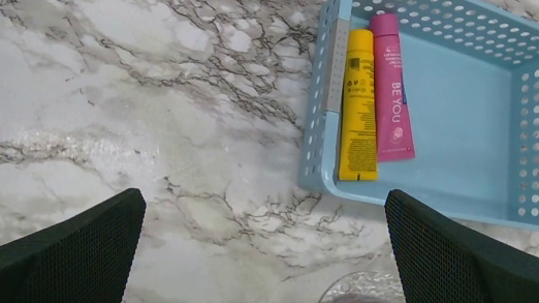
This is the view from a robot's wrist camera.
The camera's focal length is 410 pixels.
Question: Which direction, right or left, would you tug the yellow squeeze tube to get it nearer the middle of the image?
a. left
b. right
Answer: a.

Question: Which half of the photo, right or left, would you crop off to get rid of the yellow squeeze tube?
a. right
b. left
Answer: a.

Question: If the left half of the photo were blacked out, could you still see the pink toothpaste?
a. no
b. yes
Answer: b.

